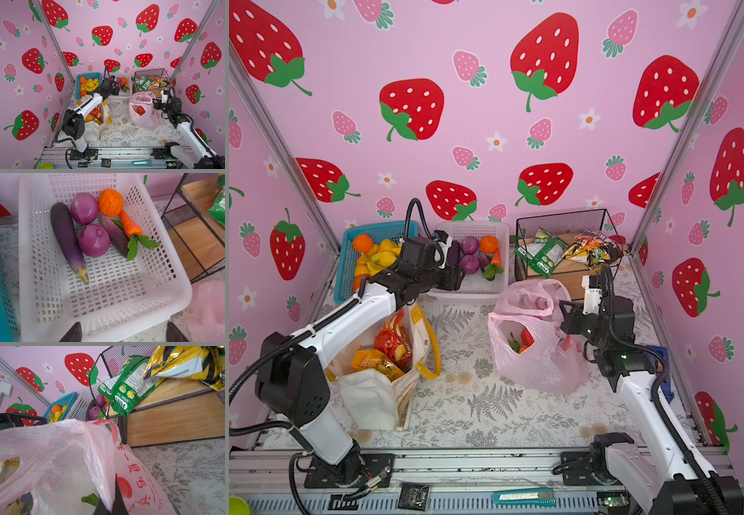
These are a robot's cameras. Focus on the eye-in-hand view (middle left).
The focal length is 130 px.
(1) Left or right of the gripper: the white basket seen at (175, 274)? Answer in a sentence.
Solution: The side of the gripper that the white basket seen at (175, 274) is on is the right.
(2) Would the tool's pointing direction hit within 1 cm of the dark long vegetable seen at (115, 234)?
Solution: nope
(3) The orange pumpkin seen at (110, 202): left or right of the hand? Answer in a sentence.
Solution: The side of the gripper that the orange pumpkin seen at (110, 202) is on is the left.
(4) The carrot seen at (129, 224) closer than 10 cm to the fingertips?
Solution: nope
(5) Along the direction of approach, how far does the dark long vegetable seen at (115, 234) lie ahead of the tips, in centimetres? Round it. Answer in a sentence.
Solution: The axial distance from the jaws to the dark long vegetable seen at (115, 234) is 24 cm.
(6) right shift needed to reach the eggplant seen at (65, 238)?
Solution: nope
